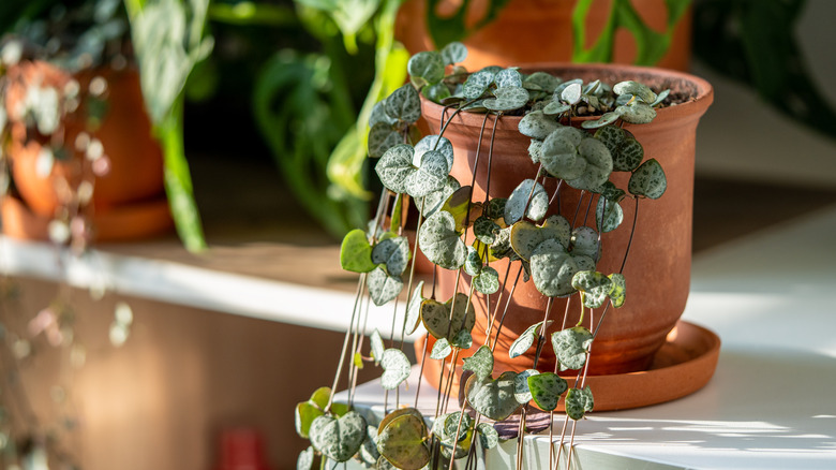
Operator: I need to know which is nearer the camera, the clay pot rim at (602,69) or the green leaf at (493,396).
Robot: the green leaf
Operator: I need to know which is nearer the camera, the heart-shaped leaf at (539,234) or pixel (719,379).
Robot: the heart-shaped leaf at (539,234)
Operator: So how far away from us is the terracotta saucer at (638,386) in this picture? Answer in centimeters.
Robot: ~55.6 centimeters
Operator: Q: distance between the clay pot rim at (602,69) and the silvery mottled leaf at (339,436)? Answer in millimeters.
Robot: ~211 millimeters
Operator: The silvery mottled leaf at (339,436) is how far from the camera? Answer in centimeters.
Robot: ~52.8 centimeters
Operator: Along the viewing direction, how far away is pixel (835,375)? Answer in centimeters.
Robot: ~59.7 centimeters
